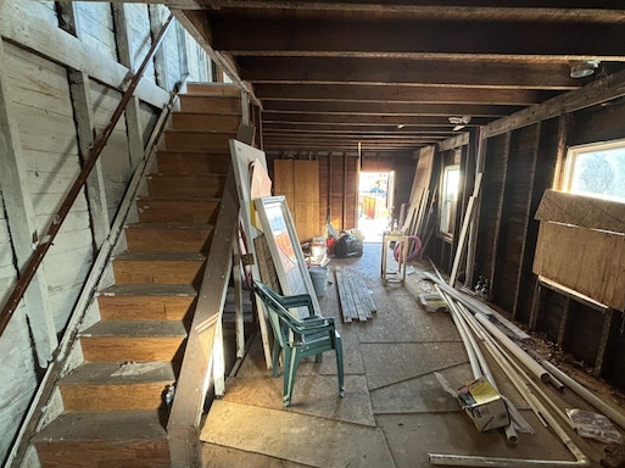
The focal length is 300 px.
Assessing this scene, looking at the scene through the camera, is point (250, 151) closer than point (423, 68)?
No

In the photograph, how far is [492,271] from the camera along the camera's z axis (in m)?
3.78

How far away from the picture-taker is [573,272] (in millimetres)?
2380

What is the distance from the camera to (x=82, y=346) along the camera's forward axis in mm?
2062

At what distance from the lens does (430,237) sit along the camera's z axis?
631 cm

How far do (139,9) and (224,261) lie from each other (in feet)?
8.45

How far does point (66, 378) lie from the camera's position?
190 centimetres

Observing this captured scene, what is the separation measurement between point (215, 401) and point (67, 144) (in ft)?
6.45

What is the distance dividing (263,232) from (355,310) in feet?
5.53

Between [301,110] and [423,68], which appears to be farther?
[301,110]

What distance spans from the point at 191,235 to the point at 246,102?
57.5 inches

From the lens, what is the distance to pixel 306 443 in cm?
174

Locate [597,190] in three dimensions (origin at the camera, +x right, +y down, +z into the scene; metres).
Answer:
(2.53, -0.38, 2.45)

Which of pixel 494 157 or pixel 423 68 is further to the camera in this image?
pixel 494 157

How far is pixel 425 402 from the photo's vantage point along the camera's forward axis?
2053 mm

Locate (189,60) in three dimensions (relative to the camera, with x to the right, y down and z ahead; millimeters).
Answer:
(-1584, -2267, 4323)

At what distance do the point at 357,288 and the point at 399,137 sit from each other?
10.1 ft

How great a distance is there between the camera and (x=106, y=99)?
8.31ft

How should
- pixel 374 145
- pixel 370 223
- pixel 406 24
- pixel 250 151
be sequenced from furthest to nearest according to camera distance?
pixel 370 223 → pixel 374 145 → pixel 250 151 → pixel 406 24

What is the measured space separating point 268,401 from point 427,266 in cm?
454

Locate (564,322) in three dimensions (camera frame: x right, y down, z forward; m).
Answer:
(2.39, 0.84, 2.55)

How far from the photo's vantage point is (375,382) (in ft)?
7.57

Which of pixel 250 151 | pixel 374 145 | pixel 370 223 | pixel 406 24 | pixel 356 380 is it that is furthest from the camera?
pixel 370 223
